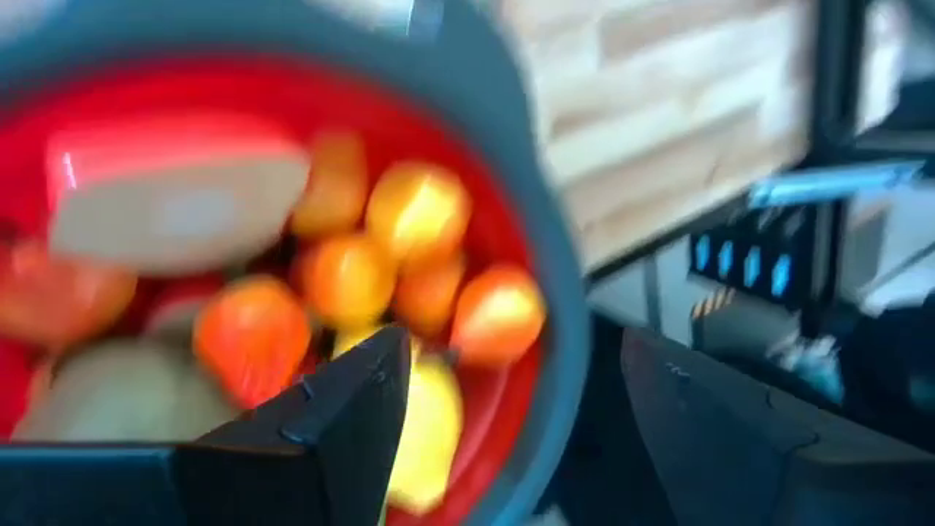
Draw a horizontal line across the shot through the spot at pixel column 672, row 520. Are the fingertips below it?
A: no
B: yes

A

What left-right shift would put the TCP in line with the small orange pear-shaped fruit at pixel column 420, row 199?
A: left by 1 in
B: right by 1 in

A

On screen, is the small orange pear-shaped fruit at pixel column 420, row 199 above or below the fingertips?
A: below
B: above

B

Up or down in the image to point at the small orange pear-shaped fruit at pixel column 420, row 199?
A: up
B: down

A

